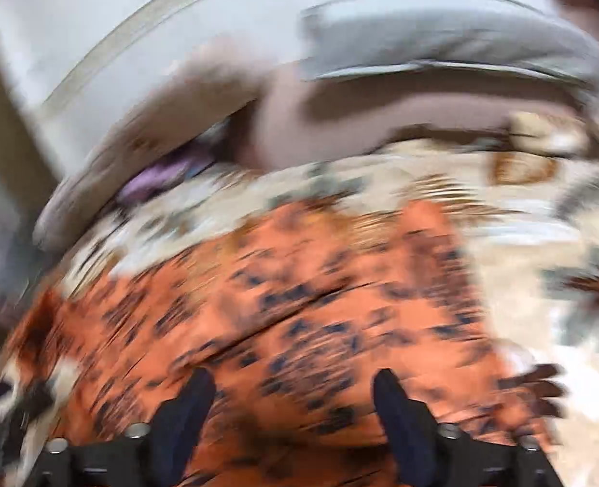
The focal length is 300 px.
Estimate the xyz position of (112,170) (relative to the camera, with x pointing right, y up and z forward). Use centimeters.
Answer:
(-36.5, 16.1, 49.4)

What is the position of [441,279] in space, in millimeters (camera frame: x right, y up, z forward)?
(109, -24, 208)

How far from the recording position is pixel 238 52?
1.367ft

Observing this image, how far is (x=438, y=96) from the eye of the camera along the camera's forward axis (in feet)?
1.378

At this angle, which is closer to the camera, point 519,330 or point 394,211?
point 519,330

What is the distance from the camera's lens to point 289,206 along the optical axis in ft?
0.888

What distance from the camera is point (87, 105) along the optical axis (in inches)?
32.09

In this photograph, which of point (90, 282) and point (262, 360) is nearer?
point (262, 360)

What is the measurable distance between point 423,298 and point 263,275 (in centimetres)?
12.9

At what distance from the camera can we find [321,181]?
1.500 ft

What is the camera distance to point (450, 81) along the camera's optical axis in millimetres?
406

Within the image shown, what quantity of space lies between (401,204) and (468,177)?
4.92 inches

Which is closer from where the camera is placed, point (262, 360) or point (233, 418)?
point (233, 418)

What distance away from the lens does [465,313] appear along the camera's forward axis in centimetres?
18.3

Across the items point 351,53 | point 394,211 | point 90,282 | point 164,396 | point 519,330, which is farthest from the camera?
point 90,282

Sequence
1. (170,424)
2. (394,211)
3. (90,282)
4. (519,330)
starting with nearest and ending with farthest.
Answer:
(170,424) < (519,330) < (394,211) < (90,282)

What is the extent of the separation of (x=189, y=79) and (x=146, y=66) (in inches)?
22.02

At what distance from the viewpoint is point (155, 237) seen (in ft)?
1.611

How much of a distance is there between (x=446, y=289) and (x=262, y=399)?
0.524ft

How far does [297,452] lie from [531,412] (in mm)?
159

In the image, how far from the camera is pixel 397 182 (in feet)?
1.298

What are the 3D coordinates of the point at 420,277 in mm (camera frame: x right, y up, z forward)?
(97, -25, 225)

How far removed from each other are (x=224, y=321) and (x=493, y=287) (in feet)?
0.770
